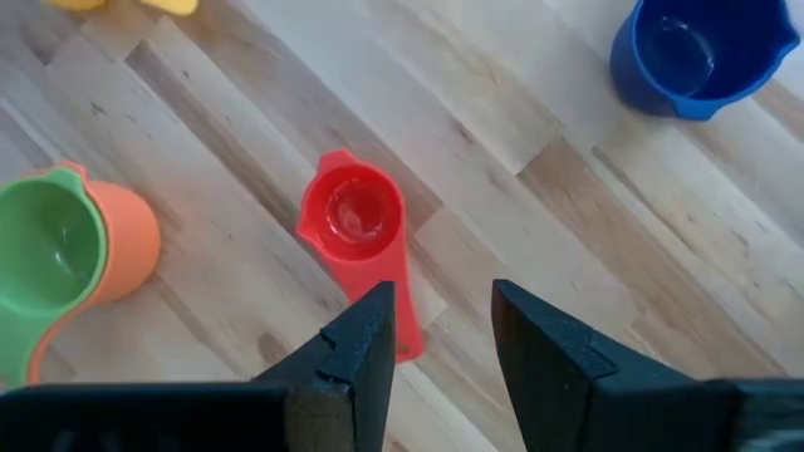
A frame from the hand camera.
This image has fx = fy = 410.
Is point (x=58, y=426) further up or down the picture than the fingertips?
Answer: down
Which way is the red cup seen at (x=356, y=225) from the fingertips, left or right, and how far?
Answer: left: 5 cm
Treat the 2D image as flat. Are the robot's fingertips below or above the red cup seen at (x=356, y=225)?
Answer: below
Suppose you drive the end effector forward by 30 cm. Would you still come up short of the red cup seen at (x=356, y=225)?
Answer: no
